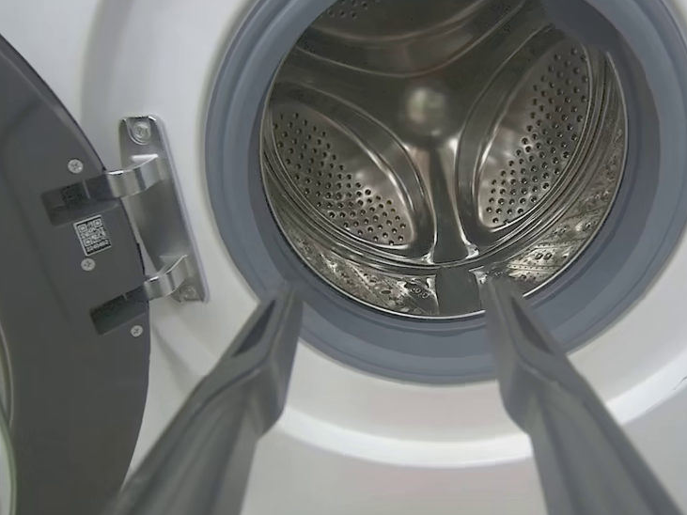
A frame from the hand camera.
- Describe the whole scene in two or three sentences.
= The camera looks into the front of a white front-loading laundry machine with a shiny perforated metal interior and a grey rubber seal around the opening. A dark grey door hangs from a metal hinge on the left. Two grey gripper fingers reach in from the bottom of the view.
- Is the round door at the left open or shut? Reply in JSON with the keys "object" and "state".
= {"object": "round door", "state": "open"}
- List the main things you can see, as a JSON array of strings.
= ["white front-loading laundry machine", "metal drum", "grey rubber seal", "dark grey door", "metal hinge", "QR code label", "screws", "two grey gripper fingers"]
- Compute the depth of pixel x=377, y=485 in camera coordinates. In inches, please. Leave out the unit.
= 17.1
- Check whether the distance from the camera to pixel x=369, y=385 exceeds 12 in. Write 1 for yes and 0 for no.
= 1
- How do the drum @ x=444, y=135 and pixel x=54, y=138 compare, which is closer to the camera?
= pixel x=54, y=138
